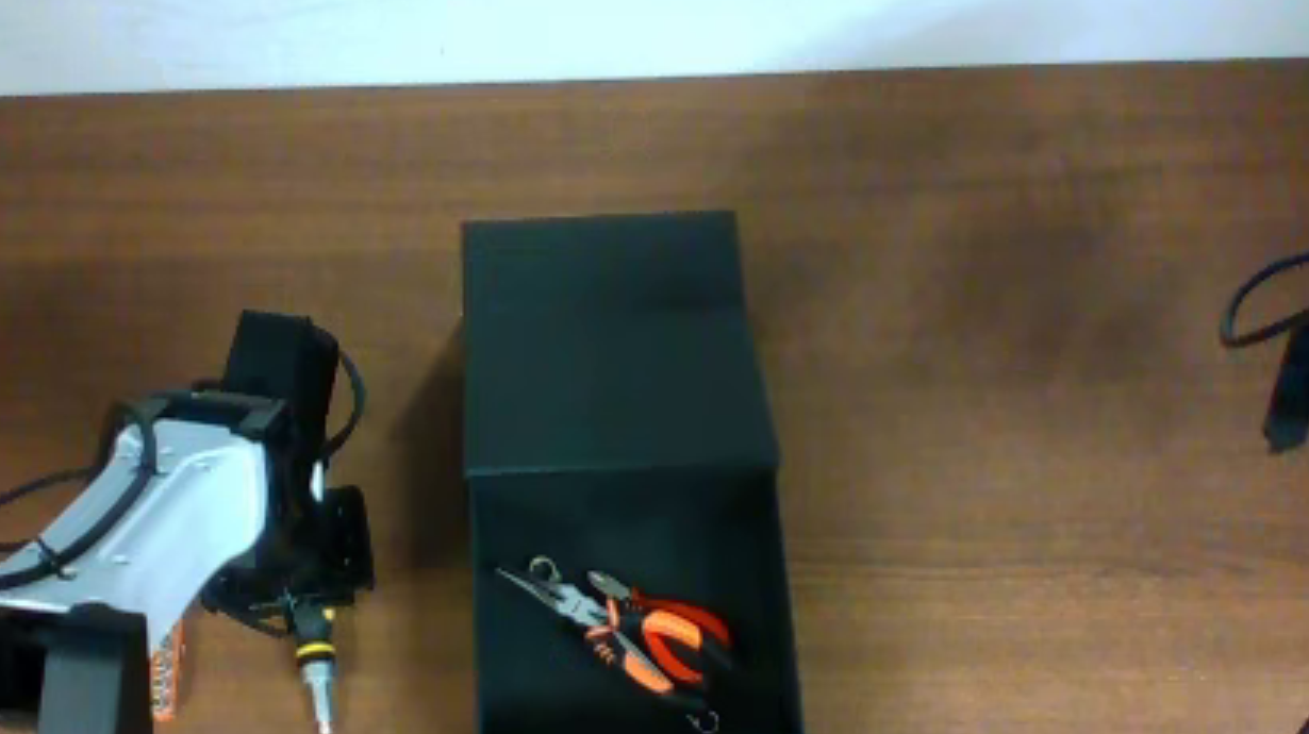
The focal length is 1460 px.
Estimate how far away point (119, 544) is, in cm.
55.8
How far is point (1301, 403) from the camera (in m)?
0.749
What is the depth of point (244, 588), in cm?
85.2
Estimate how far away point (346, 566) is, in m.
0.856
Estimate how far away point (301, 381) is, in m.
0.782
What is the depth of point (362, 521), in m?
0.865
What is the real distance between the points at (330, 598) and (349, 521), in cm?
4.8
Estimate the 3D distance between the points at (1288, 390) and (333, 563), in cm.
52.6
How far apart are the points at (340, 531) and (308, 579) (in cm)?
3.8
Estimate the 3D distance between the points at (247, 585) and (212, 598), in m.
0.021
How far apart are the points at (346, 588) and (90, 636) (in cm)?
36.4
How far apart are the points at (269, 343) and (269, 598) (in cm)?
16.2
